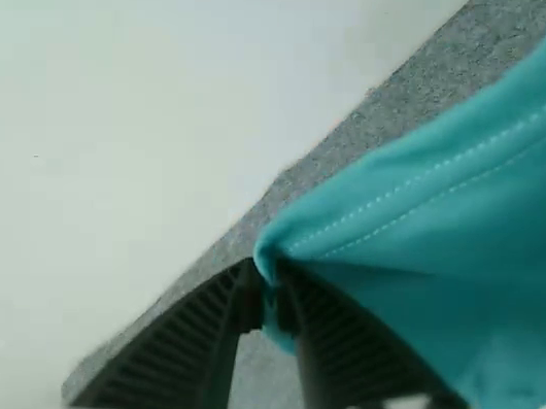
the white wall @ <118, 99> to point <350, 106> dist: 19 cm
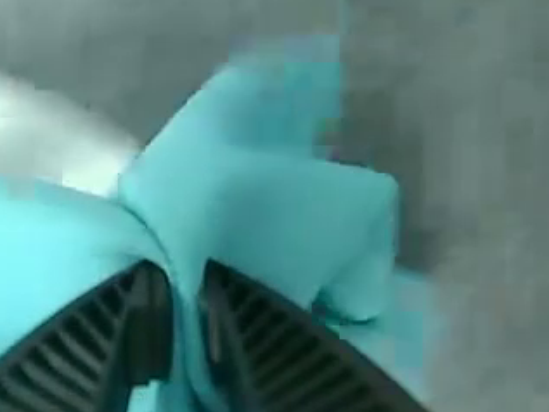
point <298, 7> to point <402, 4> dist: 3 cm
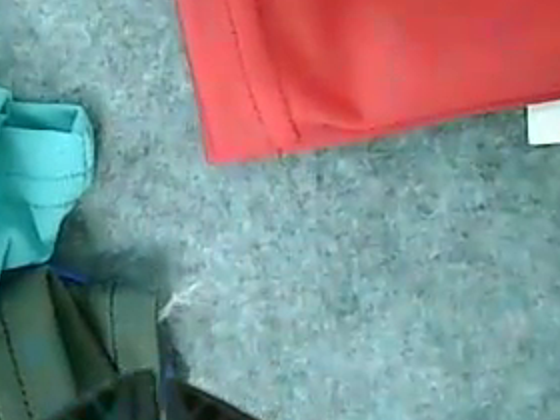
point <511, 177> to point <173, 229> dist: 8 cm
